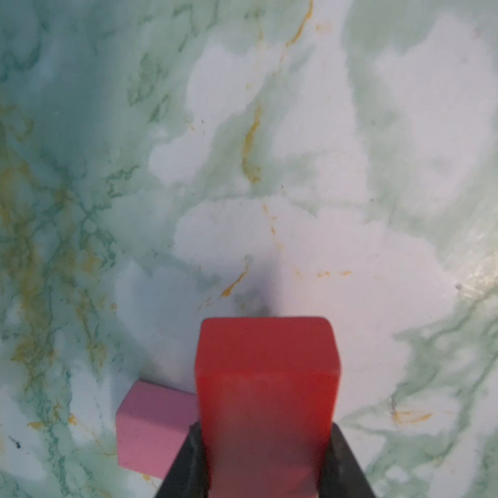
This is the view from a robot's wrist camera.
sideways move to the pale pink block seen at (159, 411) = 1.3in to the left
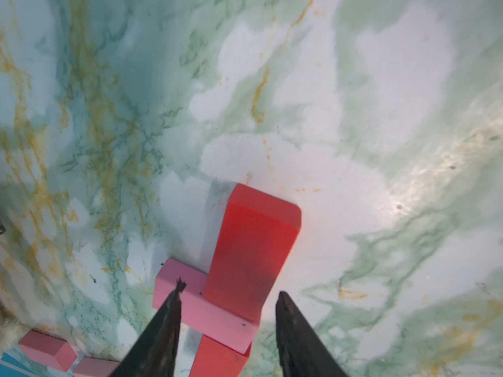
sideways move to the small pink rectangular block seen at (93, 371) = 5.2in to the left
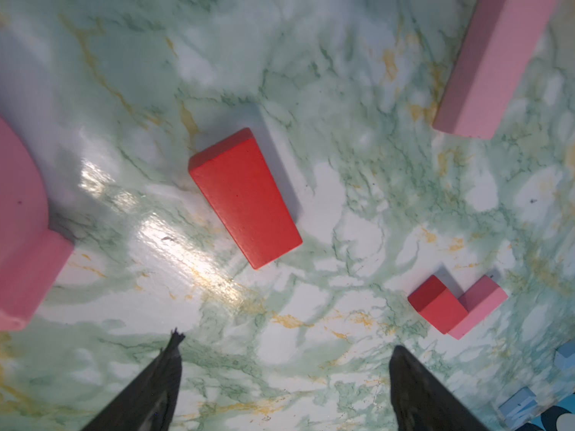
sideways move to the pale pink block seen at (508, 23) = 3.9in to the right
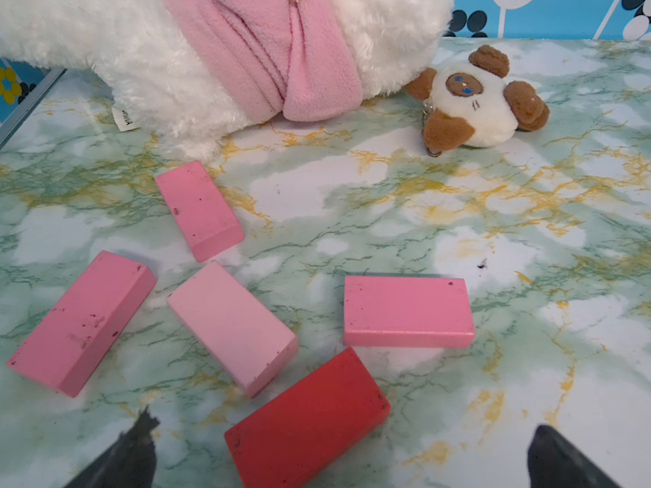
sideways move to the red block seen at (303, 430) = 0.5in to the left
